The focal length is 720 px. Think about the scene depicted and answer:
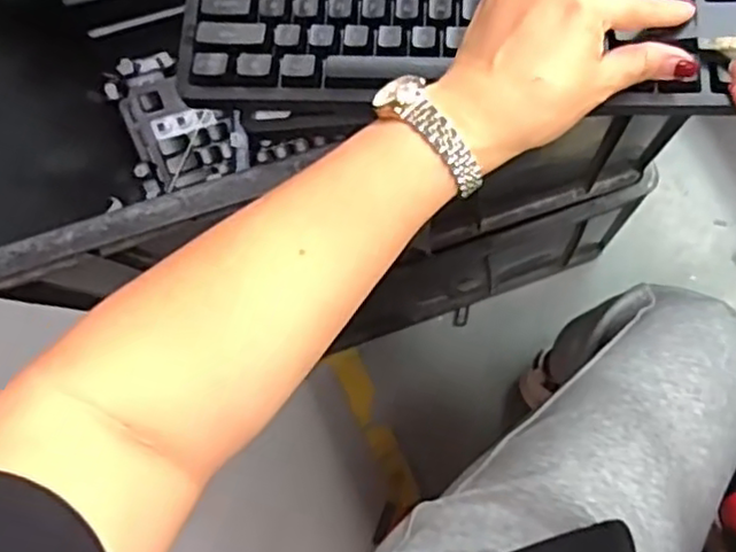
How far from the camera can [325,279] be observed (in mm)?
336

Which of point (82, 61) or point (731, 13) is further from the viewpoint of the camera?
point (82, 61)

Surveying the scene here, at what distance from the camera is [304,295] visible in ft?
1.10

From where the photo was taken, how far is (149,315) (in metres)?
0.34

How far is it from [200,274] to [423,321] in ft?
2.68

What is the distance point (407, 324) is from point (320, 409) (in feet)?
0.59

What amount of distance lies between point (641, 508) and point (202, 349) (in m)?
0.33

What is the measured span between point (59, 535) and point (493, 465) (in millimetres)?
337

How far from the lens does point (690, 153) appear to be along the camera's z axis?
1.07 m

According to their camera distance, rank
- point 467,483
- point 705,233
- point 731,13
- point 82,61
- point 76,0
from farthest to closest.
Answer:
point 705,233 → point 82,61 → point 76,0 → point 467,483 → point 731,13

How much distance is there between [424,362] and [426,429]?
0.10 meters

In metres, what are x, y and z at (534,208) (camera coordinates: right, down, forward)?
(0.183, -0.074, 0.766)

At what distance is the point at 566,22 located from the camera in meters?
0.32

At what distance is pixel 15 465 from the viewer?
11.44 inches

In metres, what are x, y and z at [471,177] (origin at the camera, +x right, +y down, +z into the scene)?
(0.051, -0.048, 0.345)

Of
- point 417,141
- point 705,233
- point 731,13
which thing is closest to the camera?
point 417,141

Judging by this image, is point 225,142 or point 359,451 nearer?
point 225,142

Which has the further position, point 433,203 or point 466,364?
point 466,364

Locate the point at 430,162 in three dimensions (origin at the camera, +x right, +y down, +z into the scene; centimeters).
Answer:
(3.0, -5.3, 33.3)

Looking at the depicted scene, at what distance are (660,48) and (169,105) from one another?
1.655 ft

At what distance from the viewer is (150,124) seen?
0.74 m

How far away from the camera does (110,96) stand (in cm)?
74.7

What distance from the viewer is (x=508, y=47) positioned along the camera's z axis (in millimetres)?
334
